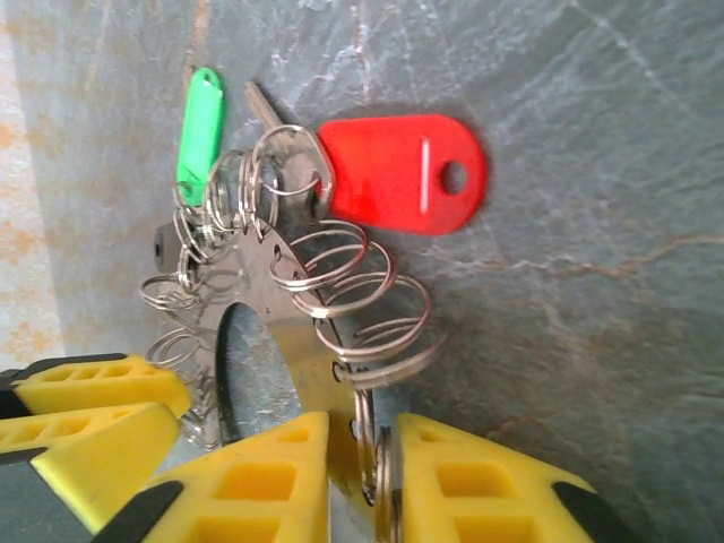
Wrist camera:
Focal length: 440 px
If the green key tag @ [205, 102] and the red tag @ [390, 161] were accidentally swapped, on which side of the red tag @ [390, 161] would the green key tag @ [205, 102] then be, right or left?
Right.
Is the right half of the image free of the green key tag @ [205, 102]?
Yes.
